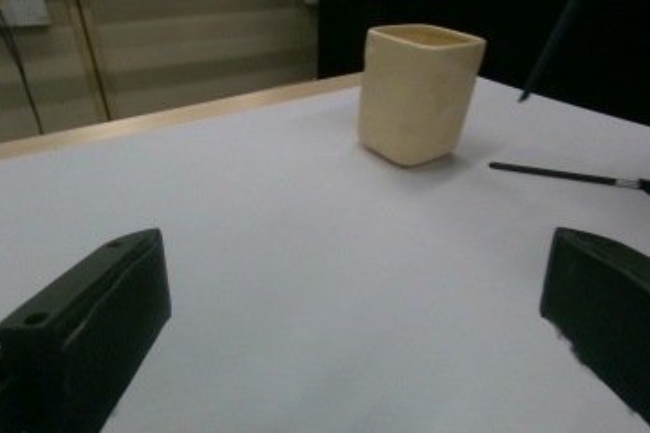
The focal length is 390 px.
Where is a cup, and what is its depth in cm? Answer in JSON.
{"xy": [419, 89], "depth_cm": 32.2}
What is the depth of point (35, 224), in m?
0.276
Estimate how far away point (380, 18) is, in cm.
126.2
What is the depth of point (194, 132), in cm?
41.0
